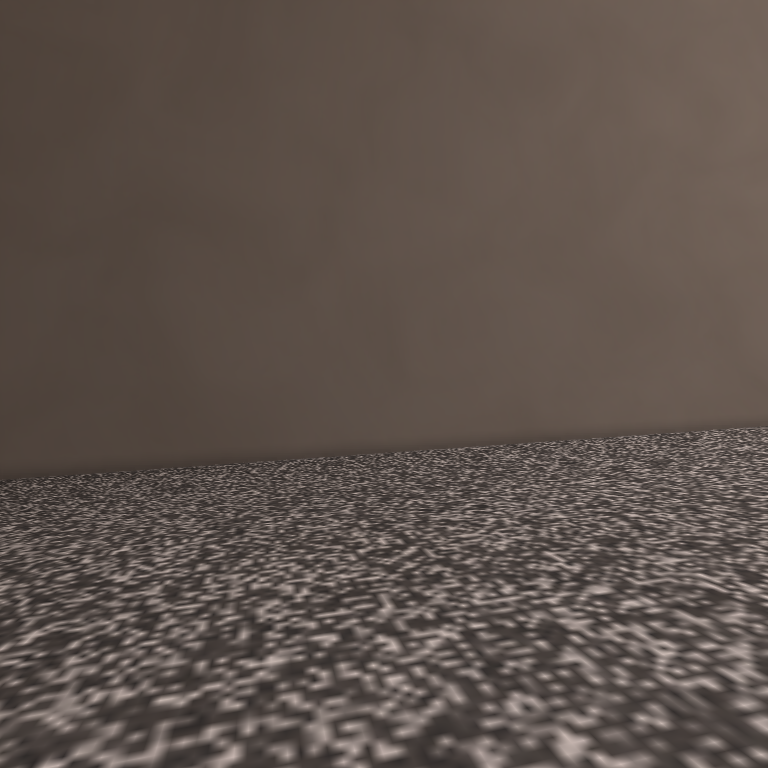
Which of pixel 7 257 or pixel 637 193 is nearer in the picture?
pixel 7 257

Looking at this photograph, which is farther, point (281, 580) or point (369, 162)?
point (369, 162)

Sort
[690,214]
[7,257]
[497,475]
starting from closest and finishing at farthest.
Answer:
[497,475] < [7,257] < [690,214]

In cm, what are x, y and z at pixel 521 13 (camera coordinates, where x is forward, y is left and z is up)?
(151.0, -39.7, 107.0)

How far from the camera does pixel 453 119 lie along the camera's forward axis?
4.756ft

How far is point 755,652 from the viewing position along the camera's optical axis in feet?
0.914

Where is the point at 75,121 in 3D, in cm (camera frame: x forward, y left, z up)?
(123.2, 72.7, 61.9)

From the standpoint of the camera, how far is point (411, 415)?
139.2 cm

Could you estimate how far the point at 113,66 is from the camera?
1255 millimetres

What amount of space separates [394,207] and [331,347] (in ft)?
1.366

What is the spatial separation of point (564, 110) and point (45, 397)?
1582mm

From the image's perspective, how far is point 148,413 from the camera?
49.02 inches

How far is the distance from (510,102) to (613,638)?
154.0 cm

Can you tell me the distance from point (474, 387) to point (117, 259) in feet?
3.126

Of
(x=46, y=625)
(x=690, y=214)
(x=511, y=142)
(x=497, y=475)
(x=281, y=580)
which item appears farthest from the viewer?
(x=690, y=214)

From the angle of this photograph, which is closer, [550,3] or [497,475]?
[497,475]

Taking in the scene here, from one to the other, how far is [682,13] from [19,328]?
2.094m

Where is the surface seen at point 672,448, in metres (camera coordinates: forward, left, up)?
(1.185, -0.654, -0.146)

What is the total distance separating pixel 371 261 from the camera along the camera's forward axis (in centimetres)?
138.2

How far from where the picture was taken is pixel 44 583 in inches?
17.51

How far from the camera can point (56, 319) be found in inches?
47.54

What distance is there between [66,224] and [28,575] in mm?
1019

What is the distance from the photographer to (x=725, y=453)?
3.482 feet
